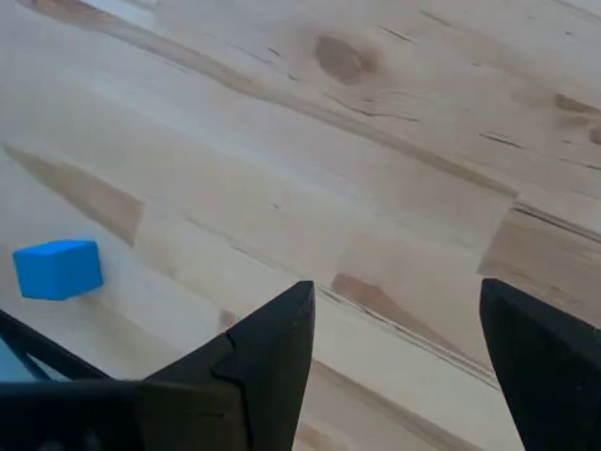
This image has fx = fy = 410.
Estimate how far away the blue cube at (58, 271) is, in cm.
24.7
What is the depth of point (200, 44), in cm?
21.5
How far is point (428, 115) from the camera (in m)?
0.191
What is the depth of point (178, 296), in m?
0.254
